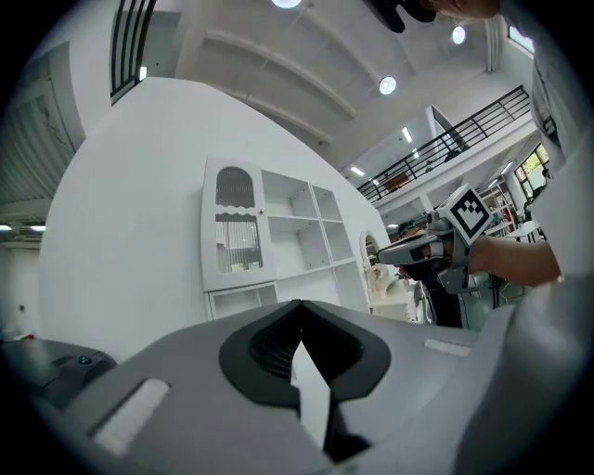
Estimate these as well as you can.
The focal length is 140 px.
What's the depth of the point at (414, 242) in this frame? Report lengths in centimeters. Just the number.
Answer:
18.4
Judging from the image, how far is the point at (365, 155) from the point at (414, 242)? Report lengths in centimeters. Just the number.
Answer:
617.0
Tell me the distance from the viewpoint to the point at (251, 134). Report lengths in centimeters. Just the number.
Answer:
114.6
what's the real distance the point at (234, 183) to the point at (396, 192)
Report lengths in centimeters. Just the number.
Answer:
455.7
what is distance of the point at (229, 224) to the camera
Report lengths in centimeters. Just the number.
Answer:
53.7
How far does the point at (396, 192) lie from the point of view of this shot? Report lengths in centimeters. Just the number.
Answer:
361.7
